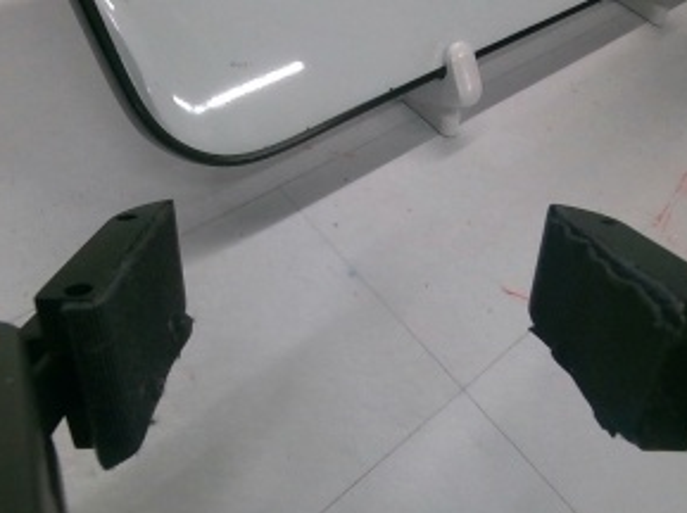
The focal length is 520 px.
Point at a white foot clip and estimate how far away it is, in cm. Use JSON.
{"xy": [448, 93], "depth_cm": 19.1}
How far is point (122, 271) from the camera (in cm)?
7.9
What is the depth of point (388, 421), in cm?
14.5
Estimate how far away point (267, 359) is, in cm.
14.9
